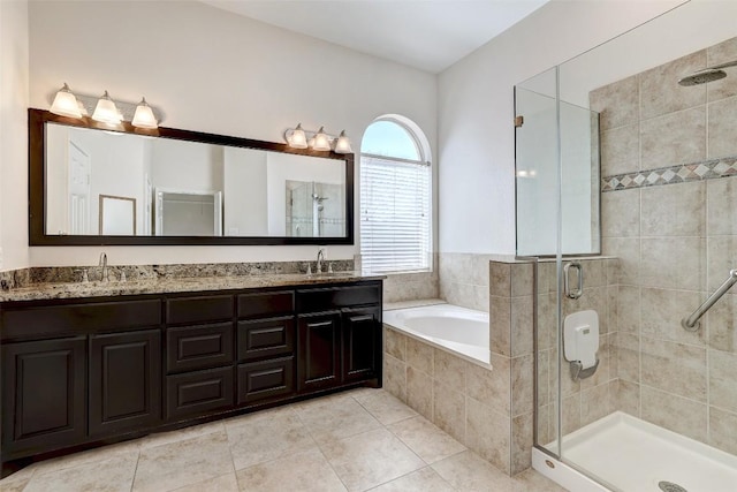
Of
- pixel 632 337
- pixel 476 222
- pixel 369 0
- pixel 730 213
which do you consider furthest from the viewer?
pixel 476 222

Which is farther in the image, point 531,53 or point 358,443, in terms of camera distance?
point 531,53

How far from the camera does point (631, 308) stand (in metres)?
2.15

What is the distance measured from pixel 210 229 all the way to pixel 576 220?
8.49ft

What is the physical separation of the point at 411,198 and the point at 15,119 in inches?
119

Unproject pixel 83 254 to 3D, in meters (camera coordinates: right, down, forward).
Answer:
(-1.87, 0.05, 2.25)

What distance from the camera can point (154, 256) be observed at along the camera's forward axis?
96.8 inches

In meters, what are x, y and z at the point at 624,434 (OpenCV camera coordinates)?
(1.50, 1.10, 2.01)

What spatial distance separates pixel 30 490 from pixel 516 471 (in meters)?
2.36

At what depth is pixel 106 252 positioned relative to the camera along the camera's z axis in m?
2.31

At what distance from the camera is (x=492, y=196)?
10.2 feet

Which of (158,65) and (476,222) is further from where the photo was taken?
(476,222)

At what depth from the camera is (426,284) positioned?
360cm

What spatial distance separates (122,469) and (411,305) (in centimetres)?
234

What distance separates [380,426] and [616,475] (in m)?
1.24

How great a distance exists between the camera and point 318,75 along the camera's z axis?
10.1 feet

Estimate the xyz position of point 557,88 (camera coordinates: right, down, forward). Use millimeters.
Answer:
(1233, -1027, 2232)

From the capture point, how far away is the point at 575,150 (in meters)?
2.24

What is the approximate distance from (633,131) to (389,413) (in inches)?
95.3

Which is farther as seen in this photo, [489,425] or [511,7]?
[511,7]

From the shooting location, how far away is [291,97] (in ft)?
9.70

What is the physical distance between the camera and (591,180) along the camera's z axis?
2301 millimetres

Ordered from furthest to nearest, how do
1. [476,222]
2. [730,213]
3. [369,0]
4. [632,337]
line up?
[476,222]
[369,0]
[632,337]
[730,213]
